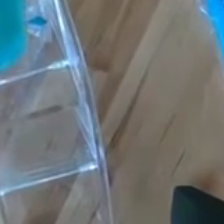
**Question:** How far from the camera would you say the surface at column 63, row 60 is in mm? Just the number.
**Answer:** 279

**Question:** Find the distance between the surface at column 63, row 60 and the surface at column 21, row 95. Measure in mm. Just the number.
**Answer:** 34

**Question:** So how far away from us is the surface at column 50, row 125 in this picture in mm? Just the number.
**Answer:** 259

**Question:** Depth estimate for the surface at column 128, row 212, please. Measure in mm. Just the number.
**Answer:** 234

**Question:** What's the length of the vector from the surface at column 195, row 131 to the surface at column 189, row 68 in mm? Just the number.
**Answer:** 39

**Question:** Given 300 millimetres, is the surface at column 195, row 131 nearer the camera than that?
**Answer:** yep

